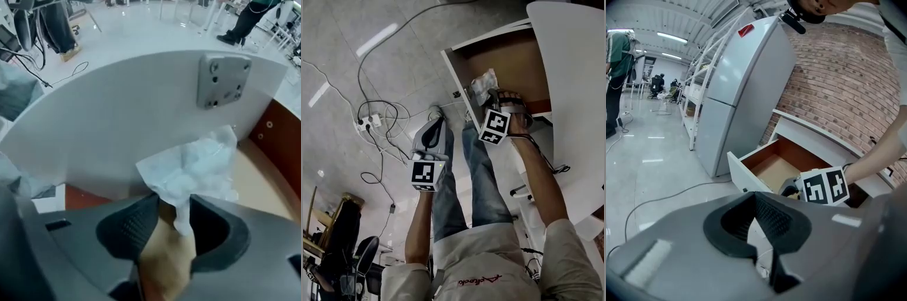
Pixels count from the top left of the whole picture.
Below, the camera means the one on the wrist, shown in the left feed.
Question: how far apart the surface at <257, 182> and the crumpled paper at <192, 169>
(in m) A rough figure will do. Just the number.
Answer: 0.13

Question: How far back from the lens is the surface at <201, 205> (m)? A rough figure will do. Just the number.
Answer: 0.07

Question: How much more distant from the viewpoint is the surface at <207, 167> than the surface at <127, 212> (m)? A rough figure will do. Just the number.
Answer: 0.03

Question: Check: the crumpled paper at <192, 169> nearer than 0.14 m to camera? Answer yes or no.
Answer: Yes

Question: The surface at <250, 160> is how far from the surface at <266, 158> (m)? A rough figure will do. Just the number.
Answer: 0.04

